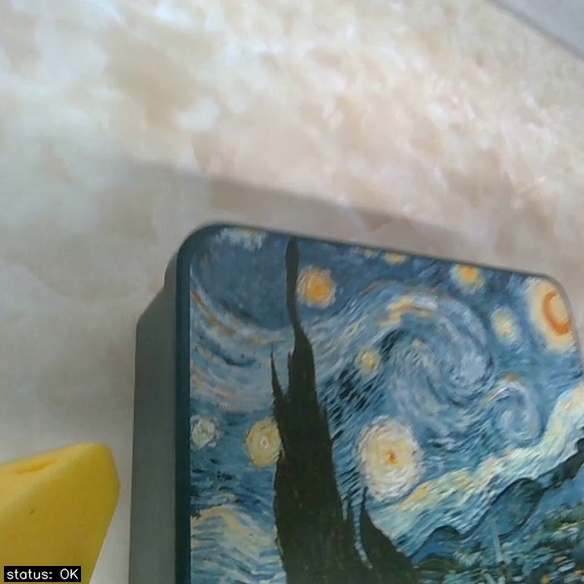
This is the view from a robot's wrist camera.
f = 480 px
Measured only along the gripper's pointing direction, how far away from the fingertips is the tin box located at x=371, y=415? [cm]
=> approx. 4.3 cm
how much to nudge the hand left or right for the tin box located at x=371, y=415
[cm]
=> right by 0.5 cm
